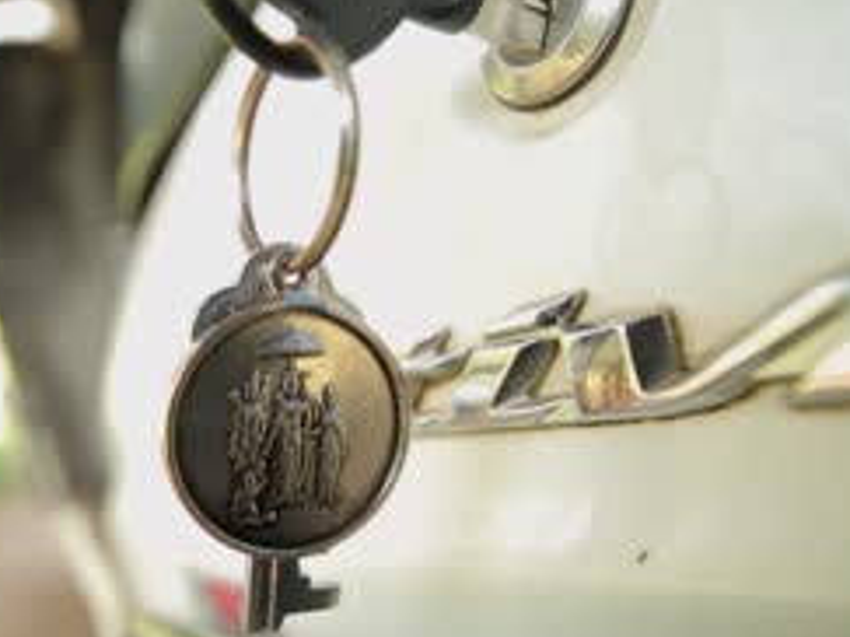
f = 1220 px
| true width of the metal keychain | 3.1 cm |
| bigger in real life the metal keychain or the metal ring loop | The metal keychain |
